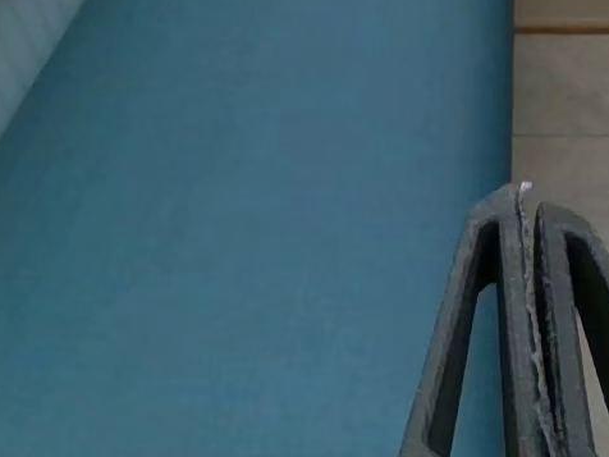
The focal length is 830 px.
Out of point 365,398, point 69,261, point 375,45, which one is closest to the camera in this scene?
point 365,398

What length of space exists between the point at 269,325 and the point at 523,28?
1.206 metres

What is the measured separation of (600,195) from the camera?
1.305 metres

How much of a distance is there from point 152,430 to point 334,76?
1.321 ft

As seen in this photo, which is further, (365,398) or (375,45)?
(375,45)

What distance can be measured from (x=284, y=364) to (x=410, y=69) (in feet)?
1.172

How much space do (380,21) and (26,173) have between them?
1.243 ft

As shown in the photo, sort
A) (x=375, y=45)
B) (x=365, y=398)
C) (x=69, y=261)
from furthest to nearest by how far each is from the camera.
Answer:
1. (x=375, y=45)
2. (x=69, y=261)
3. (x=365, y=398)

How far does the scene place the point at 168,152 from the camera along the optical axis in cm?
78.2

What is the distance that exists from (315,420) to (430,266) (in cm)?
15.2

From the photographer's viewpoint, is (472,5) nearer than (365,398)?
No

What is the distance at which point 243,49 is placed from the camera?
881 mm

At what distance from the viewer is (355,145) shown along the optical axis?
2.488 feet

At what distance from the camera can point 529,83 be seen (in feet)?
5.007

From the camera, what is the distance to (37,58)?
0.934 m

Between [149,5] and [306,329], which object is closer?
[306,329]

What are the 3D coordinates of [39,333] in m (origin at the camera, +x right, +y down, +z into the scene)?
(-0.192, 0.077, 0.652)

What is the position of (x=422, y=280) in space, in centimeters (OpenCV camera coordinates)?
(9.1, 4.0, 63.6)

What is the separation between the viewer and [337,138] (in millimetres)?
766

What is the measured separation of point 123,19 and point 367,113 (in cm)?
32.2

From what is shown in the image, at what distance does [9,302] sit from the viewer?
2.223 ft

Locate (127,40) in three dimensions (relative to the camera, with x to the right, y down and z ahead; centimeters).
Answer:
(-18.1, -19.7, 92.1)

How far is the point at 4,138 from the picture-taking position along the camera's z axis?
0.827 metres
